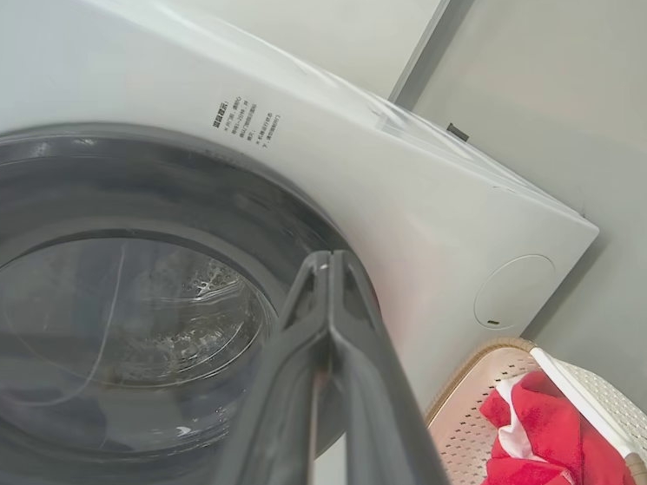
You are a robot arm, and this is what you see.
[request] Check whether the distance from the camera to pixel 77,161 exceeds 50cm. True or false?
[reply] false
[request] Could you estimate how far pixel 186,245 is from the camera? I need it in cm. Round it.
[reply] Somewhere near 41cm.
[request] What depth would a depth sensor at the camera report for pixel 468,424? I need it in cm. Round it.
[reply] 52cm.
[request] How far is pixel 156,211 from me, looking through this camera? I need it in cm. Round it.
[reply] Looks like 38cm.
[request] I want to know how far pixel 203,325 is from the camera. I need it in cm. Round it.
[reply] It's about 50cm away.
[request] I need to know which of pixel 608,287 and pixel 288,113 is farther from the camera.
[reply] Looks like pixel 608,287.
